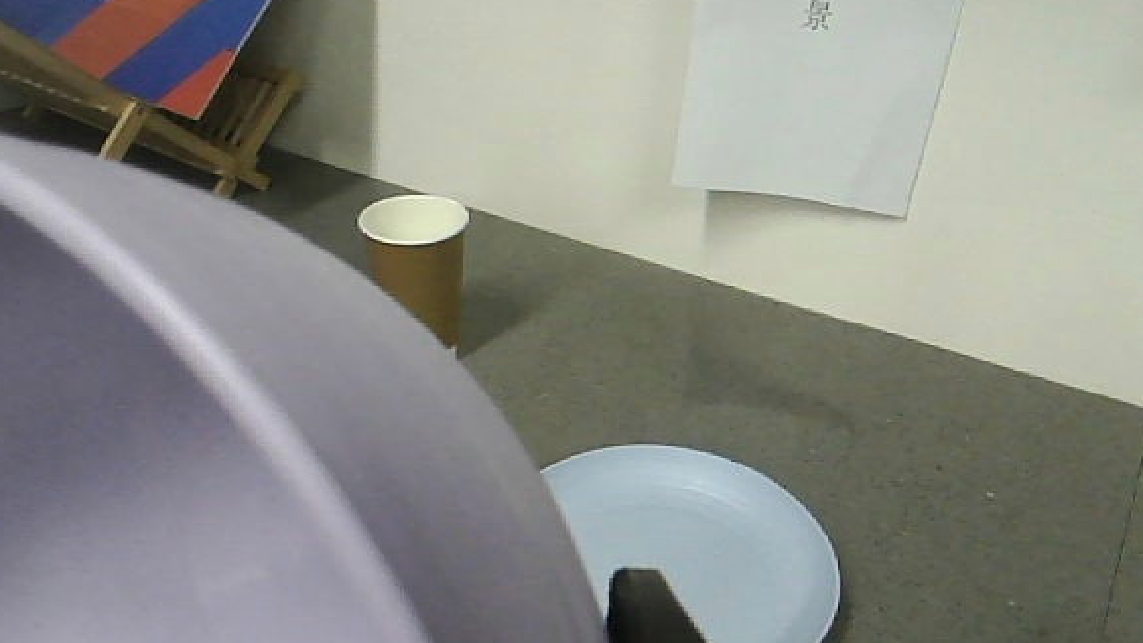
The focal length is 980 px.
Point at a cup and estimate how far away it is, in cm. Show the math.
Pixel: (416, 231)
Opposite edges: (371, 266), (461, 273)
Span in the image = √((461 − 371)² + (273 − 266)²) = 90 px
Physical span ≈ 7.1 cm
Distance = focal length × physical span ÷ span in the image = 980 × 7.1 ÷ 90 = 77.3 cm
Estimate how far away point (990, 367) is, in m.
0.860
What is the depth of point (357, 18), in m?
1.075
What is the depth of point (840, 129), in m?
0.828
